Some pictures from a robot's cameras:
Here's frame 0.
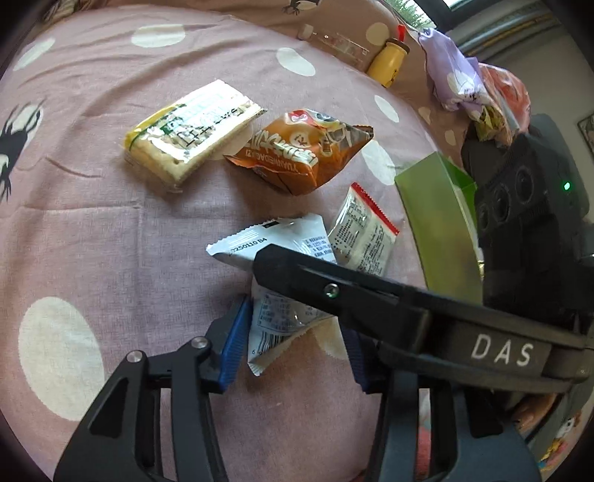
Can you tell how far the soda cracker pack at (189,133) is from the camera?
12.5 cm.
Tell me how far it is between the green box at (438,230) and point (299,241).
18.6 cm.
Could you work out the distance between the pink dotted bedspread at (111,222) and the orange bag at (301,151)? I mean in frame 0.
11.8 cm.
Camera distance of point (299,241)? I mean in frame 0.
12.4 cm.
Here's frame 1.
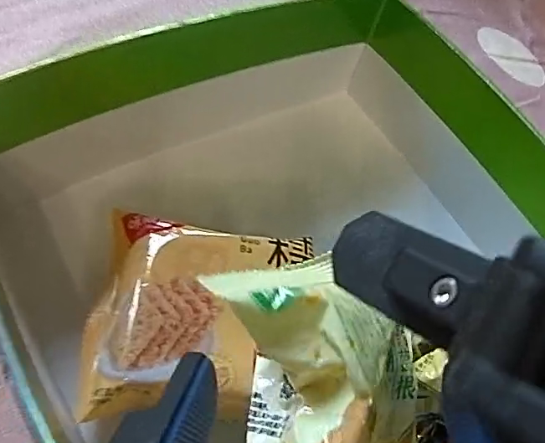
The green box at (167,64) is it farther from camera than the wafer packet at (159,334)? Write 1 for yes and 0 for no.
1
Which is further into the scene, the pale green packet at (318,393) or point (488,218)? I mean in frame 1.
Point (488,218).
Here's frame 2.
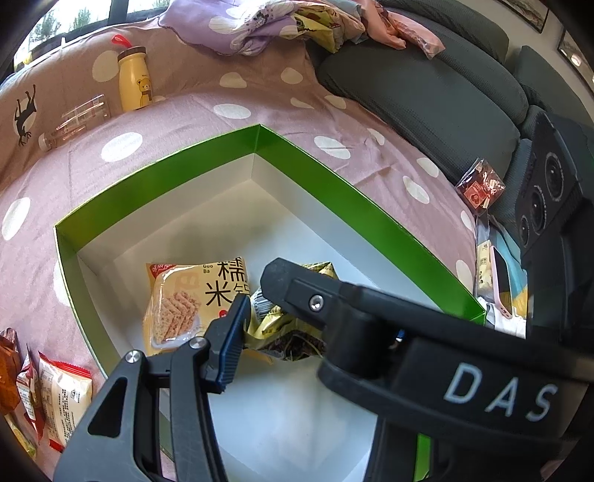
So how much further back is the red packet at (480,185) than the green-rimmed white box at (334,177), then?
23.5 cm.
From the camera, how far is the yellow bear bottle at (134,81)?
25.7 cm.
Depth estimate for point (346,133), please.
42.4 cm.
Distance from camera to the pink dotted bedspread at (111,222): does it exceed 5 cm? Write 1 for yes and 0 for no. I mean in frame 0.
1
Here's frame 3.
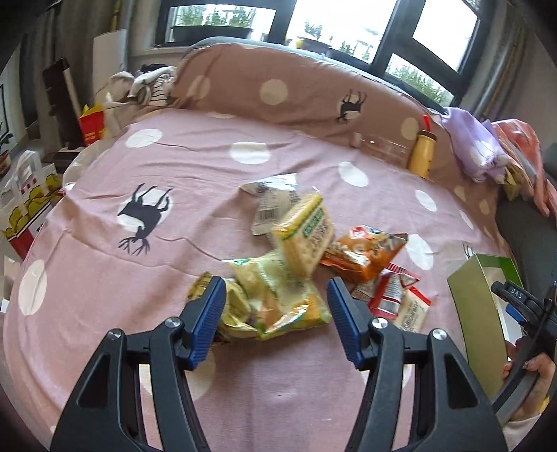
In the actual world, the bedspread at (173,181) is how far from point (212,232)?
10.2 cm.
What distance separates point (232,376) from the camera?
13.9 cm.
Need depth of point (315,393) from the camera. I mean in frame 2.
14.4 cm.
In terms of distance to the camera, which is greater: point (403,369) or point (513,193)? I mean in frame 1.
Point (513,193).
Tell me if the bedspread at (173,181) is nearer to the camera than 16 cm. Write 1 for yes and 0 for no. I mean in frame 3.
0
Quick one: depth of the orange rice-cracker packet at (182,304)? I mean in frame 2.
12.8 cm.
